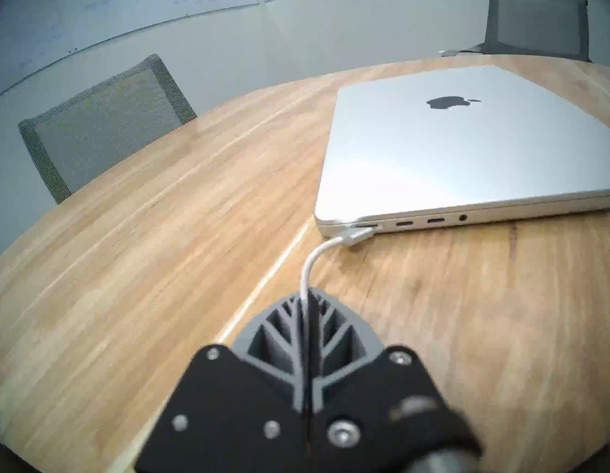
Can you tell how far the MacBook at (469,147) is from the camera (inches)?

6.1 inches.

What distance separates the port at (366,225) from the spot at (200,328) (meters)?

0.096 meters.

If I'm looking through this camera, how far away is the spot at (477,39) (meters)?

1.537 meters.

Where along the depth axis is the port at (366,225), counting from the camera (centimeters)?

13.3 centimeters.

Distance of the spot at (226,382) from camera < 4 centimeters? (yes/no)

No.

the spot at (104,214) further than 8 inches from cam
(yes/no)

Yes.

